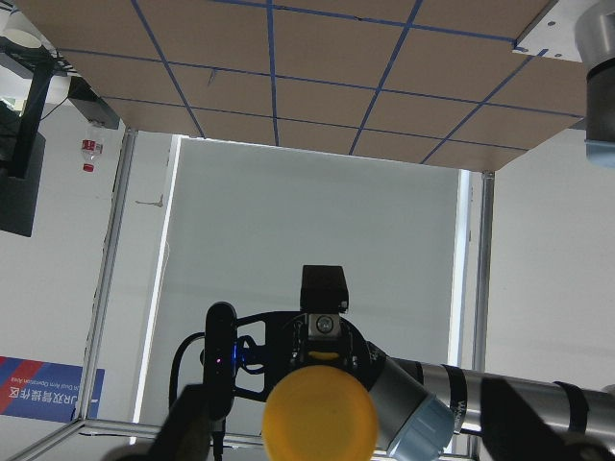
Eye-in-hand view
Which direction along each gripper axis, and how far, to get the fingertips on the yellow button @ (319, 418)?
left: 0.6 centimetres; down: 6.0 centimetres; forward: 8.9 centimetres
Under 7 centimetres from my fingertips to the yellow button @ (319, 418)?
no
